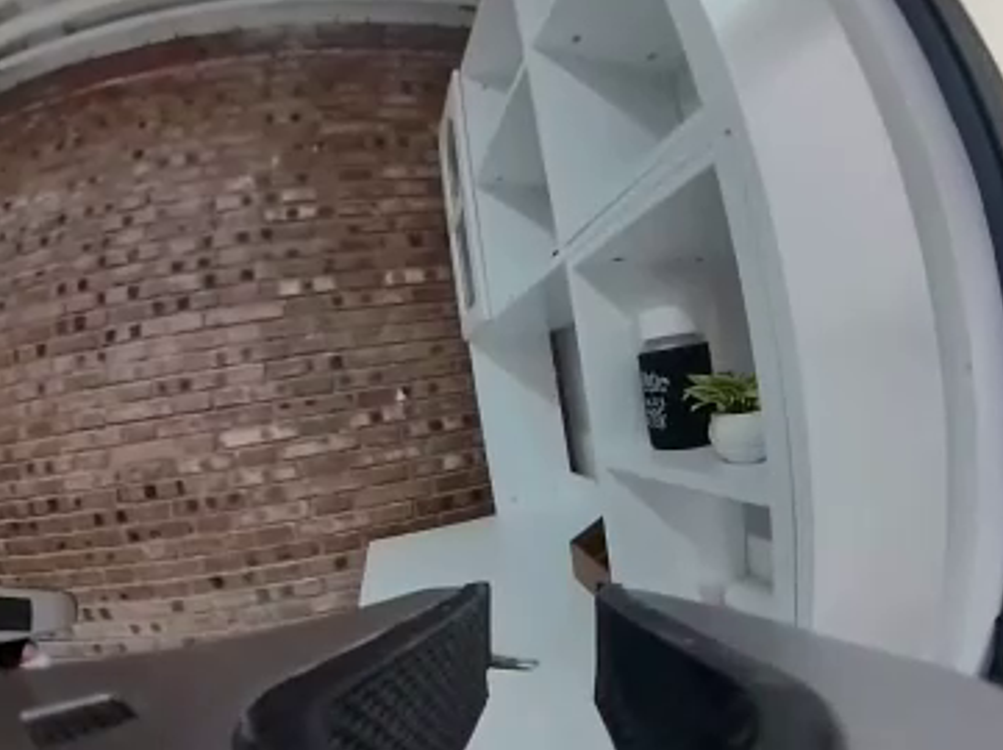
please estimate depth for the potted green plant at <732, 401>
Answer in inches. 13.2in.
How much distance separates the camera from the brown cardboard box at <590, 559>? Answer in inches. 24.0in.
